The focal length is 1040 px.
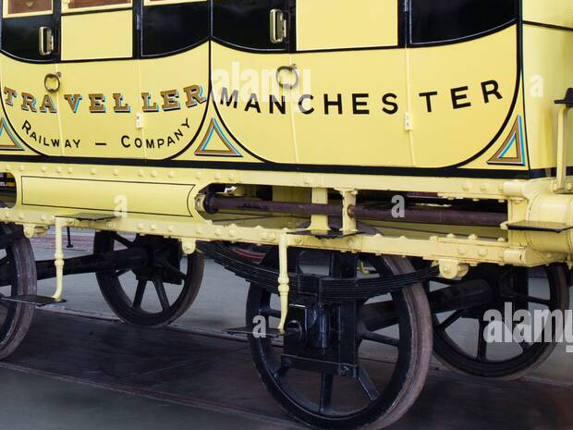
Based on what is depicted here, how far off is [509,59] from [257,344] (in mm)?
2266

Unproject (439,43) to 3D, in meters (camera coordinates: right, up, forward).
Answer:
(0.77, 0.87, 5.21)

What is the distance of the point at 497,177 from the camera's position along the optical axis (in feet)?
16.9

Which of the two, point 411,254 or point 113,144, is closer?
point 411,254

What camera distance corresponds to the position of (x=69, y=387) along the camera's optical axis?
7119mm

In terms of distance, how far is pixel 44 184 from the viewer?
272 inches

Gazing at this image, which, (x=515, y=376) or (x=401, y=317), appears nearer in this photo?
(x=401, y=317)

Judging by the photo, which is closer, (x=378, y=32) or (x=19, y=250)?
(x=378, y=32)

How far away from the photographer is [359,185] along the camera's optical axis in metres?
5.55

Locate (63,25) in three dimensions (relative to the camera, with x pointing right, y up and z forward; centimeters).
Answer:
(-147, 125, 675)

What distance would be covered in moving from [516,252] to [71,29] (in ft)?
10.8

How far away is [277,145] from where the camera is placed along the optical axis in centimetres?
583

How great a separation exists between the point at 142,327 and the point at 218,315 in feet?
3.21

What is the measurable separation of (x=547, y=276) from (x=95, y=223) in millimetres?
2978

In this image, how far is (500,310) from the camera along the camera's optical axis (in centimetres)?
708

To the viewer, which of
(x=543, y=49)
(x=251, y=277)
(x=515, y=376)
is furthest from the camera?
(x=515, y=376)

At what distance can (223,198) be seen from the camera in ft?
20.6

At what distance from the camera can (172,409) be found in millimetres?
6588

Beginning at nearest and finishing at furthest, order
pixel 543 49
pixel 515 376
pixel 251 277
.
pixel 543 49 < pixel 251 277 < pixel 515 376

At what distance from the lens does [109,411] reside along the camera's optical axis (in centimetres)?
655

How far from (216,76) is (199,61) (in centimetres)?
16

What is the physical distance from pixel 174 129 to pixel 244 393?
1.87 m

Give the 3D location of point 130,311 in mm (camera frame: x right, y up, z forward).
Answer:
(-1359, -834, 9137)
